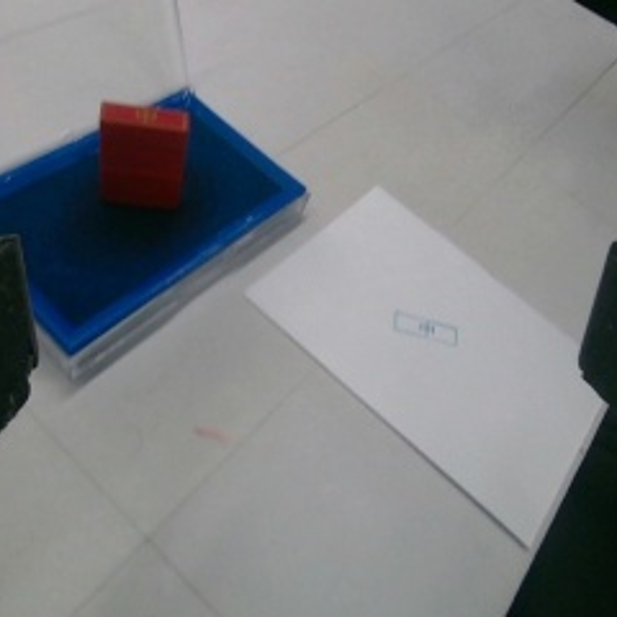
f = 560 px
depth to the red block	8.4 in
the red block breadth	1.3 in
